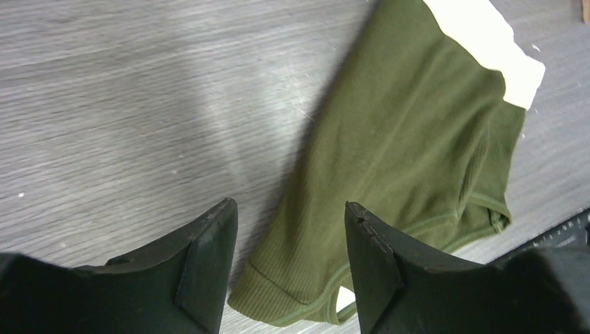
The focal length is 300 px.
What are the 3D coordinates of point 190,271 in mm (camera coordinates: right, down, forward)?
(-28, 28, 82)

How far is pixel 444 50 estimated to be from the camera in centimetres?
19.1

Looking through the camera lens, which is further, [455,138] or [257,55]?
[455,138]

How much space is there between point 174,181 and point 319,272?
102mm

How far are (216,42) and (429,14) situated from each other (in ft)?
0.419

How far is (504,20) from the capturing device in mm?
220

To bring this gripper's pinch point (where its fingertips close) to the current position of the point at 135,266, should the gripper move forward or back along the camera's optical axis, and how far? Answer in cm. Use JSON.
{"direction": "back", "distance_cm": 8.8}

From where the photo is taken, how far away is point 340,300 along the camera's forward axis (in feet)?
0.720

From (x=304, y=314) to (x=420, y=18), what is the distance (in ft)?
0.623

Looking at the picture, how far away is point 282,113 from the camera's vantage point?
175 millimetres

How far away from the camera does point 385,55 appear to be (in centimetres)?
17.7

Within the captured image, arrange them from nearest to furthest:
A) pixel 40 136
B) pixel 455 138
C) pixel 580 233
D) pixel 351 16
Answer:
pixel 40 136, pixel 351 16, pixel 455 138, pixel 580 233

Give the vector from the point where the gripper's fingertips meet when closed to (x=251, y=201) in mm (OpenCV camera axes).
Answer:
(-23, 2, 31)

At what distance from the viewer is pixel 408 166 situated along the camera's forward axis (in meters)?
0.204

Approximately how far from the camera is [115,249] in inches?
6.24

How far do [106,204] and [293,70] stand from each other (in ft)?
0.403

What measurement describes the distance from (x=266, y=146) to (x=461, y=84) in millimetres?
140

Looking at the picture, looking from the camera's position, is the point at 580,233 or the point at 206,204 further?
the point at 580,233

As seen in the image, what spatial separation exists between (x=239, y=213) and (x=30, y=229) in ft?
0.331

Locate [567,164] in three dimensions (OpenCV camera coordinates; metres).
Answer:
(0.261, -0.004, 0.285)

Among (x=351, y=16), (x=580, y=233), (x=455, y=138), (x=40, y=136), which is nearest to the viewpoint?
(x=40, y=136)

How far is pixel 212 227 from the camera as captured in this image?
0.102m

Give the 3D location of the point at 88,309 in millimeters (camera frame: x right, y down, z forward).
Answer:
(-32, 22, 46)

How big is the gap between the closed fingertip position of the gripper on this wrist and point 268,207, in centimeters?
3.8

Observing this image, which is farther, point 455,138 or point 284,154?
point 455,138

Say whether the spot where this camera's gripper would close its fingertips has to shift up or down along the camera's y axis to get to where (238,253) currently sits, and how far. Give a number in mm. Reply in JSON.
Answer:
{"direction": "down", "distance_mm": 34}

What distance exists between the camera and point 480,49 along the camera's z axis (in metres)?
0.217
